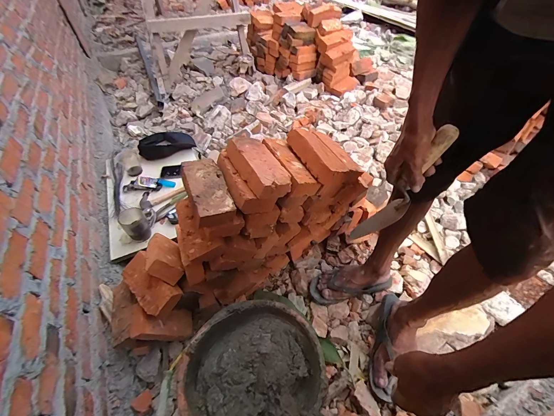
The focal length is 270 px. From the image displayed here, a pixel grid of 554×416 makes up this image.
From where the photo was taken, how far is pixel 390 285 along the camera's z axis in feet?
2.753

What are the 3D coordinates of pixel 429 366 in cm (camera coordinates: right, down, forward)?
(19.9, 20.7, 35.3)

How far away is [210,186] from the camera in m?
0.550

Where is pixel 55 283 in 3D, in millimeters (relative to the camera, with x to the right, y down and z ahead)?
(-477, 163, 581)

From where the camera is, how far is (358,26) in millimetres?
2261

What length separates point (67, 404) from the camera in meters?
0.481

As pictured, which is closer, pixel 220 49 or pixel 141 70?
pixel 141 70

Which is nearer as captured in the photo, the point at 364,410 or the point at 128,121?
the point at 364,410

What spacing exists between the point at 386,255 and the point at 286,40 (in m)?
1.343

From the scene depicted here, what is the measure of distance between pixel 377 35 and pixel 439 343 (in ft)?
7.565

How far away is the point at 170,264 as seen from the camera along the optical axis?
61.3cm

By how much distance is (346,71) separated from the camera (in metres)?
1.577

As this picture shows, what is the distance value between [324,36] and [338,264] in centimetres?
126.8

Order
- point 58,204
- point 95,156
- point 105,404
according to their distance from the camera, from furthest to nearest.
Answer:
point 95,156 > point 58,204 > point 105,404

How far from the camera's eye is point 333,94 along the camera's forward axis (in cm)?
159.6

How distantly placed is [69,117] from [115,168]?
0.232m

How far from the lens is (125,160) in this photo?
3.528ft

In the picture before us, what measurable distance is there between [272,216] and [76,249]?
0.548 metres

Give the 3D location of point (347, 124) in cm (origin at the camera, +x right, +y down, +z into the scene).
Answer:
(35.8, -42.5, 137.1)

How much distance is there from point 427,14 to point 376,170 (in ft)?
2.678

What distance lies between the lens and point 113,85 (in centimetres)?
156.4

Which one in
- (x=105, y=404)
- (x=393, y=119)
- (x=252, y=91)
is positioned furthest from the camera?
(x=252, y=91)
